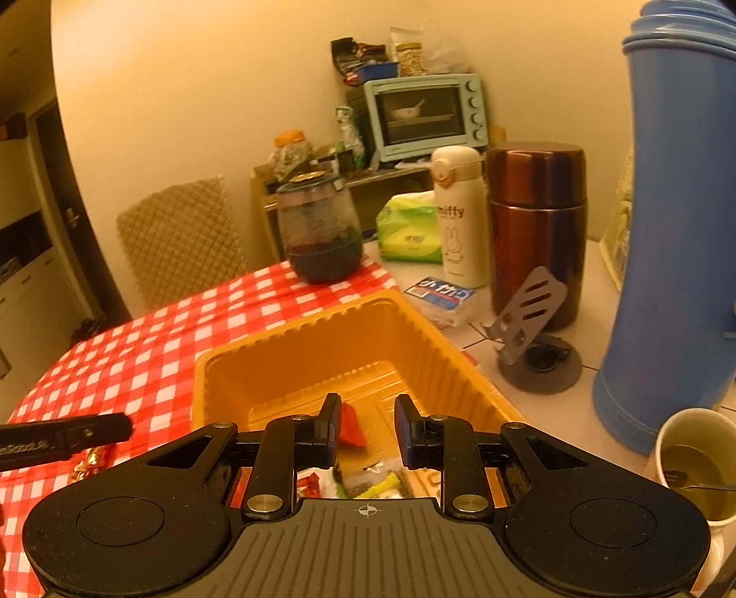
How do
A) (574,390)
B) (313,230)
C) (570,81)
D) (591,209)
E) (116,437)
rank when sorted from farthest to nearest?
(591,209) → (570,81) → (313,230) → (574,390) → (116,437)

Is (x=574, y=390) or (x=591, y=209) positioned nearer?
(x=574, y=390)

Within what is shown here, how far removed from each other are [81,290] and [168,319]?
2.877 m

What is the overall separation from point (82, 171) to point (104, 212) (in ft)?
0.721

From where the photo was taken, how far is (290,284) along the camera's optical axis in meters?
0.576

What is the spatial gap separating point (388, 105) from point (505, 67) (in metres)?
0.439

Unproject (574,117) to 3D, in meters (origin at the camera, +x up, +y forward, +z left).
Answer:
(0.534, 0.785, -0.593)

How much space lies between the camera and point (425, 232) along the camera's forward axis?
53.9cm

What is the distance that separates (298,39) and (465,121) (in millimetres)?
747

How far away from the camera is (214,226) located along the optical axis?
110.6 centimetres

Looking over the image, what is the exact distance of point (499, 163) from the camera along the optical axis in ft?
1.020

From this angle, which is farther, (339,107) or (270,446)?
(339,107)

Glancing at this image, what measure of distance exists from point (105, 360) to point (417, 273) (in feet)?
1.827

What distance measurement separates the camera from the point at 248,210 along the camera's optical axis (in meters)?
1.314

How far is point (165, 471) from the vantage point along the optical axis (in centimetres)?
5.9

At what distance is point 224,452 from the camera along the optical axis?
0.074m

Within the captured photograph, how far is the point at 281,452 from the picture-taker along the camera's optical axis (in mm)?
73

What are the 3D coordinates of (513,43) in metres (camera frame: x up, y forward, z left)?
(0.841, 0.843, -0.470)

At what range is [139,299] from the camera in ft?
4.252

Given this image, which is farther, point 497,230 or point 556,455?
point 497,230

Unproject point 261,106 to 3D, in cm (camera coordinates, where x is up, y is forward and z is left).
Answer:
(75.9, 117.7, 41.4)

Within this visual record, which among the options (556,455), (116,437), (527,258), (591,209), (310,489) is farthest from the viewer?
(591,209)

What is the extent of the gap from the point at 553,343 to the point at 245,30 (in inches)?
58.39
